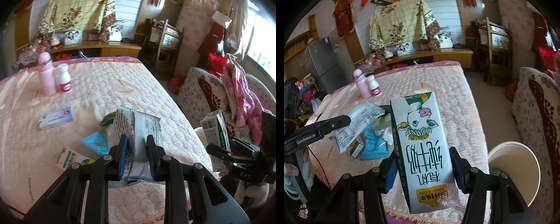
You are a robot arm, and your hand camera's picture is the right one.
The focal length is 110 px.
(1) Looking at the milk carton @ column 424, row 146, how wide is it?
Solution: 0.047 metres.
